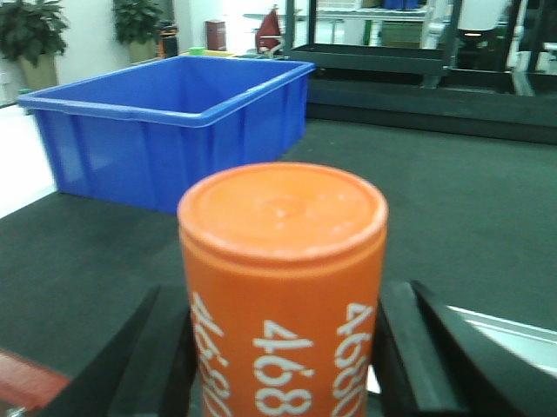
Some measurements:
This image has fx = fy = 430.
Prompt: What's the depth of the orange capacitor at <283, 261> in this frame, in millimeters? Just the number.
Response: 76

Prompt: Distance from camera: which is greater, the spot at <150, 314> or the spot at <238, 91>?
Response: spot at <238, 91>

Prompt: As seen in the photo, which lies farther from the camera: the spot at <412, 161> or the spot at <337, 272>?
Response: spot at <412, 161>

Prompt: distance camera the spot at <304, 198>
Measure in millimeters. Just the number.
Response: 97

Prompt: I need to know if the spot at <173, 107> is closer than 700mm to the camera. Answer yes or no.
Response: No.

